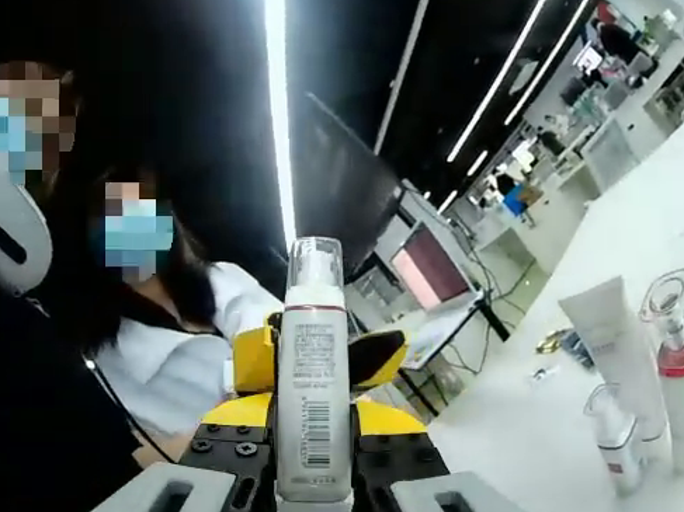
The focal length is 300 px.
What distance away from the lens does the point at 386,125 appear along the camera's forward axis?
3616 millimetres

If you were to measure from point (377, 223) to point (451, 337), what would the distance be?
0.35 meters

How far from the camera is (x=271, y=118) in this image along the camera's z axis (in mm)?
2224

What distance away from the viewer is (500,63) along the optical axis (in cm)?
353.3

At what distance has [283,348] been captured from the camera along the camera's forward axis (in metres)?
0.11

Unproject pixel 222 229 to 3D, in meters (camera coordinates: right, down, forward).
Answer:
(-1.344, -0.309, 3.158)

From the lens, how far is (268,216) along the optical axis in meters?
3.52

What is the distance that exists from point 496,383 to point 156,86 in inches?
92.81

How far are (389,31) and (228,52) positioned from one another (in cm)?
163.4

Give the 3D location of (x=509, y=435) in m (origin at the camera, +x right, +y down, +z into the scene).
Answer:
(0.248, 0.255, 0.320)

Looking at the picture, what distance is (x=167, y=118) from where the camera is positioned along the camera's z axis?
5.801 feet

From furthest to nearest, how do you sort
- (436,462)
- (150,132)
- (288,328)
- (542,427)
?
(150,132), (542,427), (288,328), (436,462)

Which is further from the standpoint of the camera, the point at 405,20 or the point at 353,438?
the point at 405,20

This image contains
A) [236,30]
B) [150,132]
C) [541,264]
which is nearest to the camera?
[236,30]

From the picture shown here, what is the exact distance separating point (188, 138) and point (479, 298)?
2333 mm

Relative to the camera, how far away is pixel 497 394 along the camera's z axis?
0.45 meters

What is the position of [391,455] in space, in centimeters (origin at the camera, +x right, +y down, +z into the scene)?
(1.5, 5.7, 7.0)

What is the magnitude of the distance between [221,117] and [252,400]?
2.49m

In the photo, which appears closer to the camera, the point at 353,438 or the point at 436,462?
the point at 436,462

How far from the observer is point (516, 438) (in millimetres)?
302

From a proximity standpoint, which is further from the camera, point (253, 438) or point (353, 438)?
point (353, 438)

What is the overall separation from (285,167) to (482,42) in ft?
10.83

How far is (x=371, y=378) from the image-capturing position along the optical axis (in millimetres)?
176
